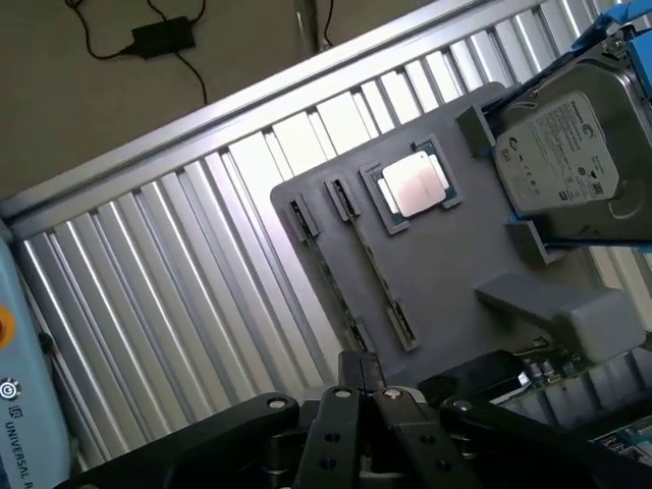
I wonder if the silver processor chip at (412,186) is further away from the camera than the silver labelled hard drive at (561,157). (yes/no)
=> Yes
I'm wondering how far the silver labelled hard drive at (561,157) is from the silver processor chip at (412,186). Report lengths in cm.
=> The distance is about 10 cm.
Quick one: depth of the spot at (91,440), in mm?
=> I'd estimate 338 mm.
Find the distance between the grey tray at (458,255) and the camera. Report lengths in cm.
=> It's roughly 32 cm from the lens.
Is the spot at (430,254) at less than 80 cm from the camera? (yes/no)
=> Yes
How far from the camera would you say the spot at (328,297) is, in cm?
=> Looks like 33 cm.
